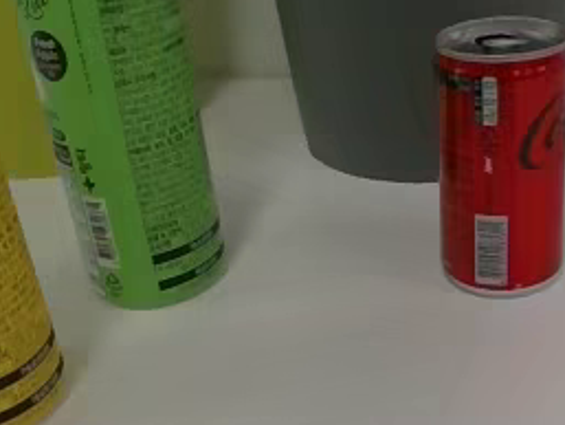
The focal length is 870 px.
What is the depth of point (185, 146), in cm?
35.8
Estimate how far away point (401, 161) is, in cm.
46.3
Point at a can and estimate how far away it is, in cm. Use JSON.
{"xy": [502, 157], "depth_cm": 32.8}
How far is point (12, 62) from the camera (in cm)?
47.6
